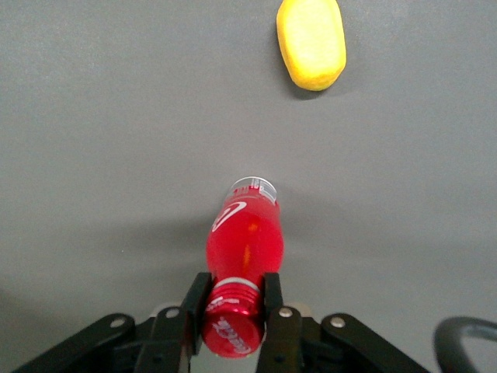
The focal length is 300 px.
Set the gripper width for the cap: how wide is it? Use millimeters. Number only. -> 24
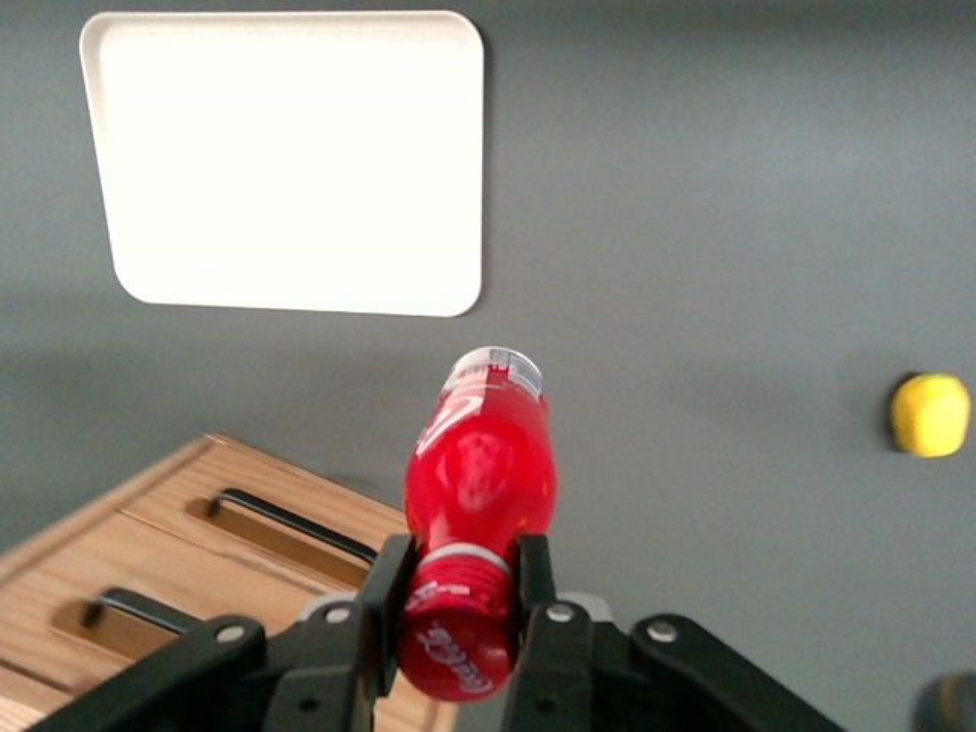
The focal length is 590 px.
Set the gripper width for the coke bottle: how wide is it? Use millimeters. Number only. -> 39
